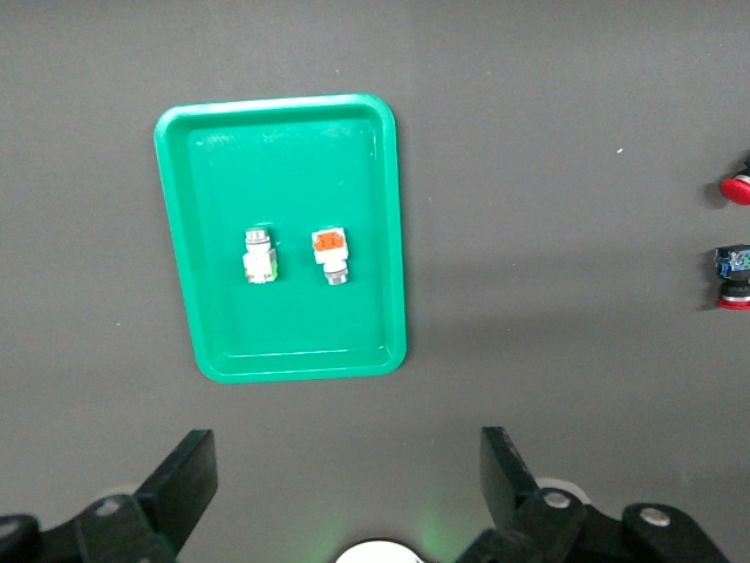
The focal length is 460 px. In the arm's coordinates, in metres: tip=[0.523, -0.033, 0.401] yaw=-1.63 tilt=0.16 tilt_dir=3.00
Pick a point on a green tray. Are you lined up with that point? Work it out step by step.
Green tray: pixel (295, 167)
Going straight down, the gripper lands at: (373, 255)
Error right in the picture ≈ -0.087 m
Error up in the picture ≈ 0.107 m
Picture right, in the arm's axes = (cos(yaw), sin(yaw)) = (cos(-1.63), sin(-1.63)) = (-0.059, -0.998)
Picture up, in the arm's axes = (-sin(yaw), cos(yaw)) = (0.998, -0.059)
Move = error right · picture right + error up · picture up = -0.087 · (-0.059, -0.998) + 0.107 · (0.998, -0.059) = (0.112, 0.081) m
New position = tip + move = (0.523, -0.033) + (0.112, 0.081) = (0.635, 0.048) m
Length of the move = √(0.112² + 0.081²) = 0.138 m
Lined up (within 0.02 m)? 0.138 ≥ 0.02, so no
